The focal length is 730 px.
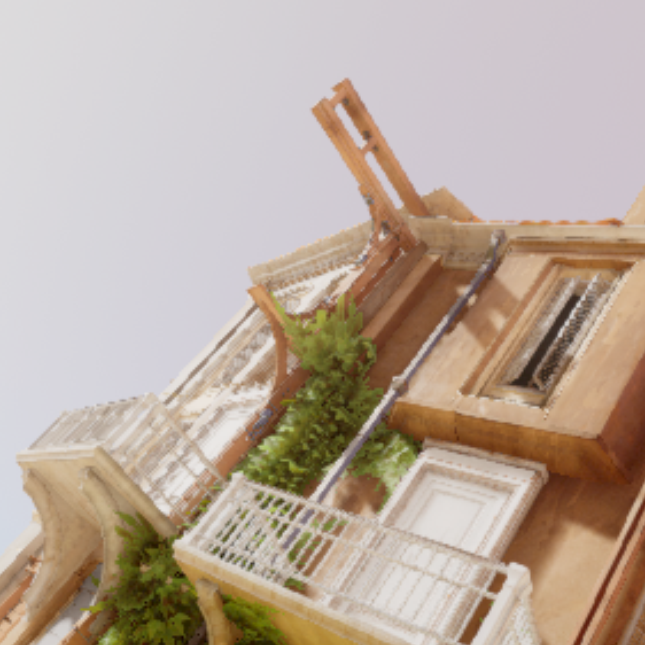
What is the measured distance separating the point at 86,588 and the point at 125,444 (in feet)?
10.2

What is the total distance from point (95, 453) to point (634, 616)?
664 centimetres

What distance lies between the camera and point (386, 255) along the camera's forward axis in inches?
549

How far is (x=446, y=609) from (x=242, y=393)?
658 cm

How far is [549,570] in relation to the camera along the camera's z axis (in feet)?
27.9

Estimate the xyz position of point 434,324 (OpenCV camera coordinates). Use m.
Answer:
(1.83, 0.14, 12.93)

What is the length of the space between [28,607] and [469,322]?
844cm

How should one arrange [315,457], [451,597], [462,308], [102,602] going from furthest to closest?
[462,308], [315,457], [102,602], [451,597]

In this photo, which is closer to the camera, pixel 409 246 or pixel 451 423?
pixel 451 423

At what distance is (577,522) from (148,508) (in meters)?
5.49

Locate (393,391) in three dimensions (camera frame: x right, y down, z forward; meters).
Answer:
(1.04, 1.13, 11.45)

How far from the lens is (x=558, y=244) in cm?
1253

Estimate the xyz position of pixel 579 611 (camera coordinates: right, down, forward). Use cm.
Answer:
(277, 319, 800)

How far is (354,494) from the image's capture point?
10320mm

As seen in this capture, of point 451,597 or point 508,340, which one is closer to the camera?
point 451,597

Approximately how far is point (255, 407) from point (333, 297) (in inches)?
92.5

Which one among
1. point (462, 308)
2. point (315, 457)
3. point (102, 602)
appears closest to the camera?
point (102, 602)

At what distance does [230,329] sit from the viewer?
57.8 feet

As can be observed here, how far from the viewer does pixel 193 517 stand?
1036 centimetres

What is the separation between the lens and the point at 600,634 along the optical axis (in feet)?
25.3

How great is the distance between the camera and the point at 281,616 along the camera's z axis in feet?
22.8

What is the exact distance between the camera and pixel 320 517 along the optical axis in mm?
10147

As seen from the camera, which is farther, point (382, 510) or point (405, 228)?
point (405, 228)
